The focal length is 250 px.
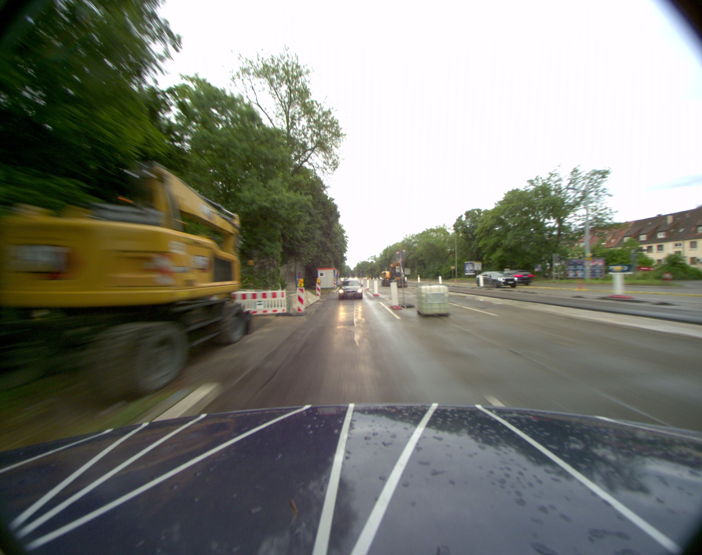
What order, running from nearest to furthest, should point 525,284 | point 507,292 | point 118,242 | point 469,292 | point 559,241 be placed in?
point 118,242 < point 507,292 < point 469,292 < point 525,284 < point 559,241

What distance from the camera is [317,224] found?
28120mm

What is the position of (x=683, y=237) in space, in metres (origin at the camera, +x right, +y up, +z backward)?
(60.44, 7.79, -45.04)

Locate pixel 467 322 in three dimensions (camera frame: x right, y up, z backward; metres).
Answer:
(4.10, -1.49, -8.76)

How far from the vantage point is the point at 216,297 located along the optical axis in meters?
5.36

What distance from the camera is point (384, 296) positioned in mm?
22636

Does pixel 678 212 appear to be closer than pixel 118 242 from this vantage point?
No

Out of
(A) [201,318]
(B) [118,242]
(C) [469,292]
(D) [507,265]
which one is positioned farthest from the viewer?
(D) [507,265]

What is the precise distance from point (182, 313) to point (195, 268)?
3.06 feet

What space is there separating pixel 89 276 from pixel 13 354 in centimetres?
143

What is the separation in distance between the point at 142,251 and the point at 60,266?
0.89 m

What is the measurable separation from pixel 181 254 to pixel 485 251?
155 feet

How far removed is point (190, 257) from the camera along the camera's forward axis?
4.45 m

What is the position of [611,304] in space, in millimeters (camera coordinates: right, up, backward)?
(12113, -1110, -11523)

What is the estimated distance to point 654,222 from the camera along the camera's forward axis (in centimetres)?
5245

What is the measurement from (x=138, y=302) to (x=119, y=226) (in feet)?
3.65

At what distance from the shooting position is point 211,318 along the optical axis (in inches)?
227

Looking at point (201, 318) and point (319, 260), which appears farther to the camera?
point (319, 260)

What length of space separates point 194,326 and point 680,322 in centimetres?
1320

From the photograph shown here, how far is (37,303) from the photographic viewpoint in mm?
3215

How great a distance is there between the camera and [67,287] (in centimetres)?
327

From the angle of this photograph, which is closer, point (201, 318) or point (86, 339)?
point (86, 339)

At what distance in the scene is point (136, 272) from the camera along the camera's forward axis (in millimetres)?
3681
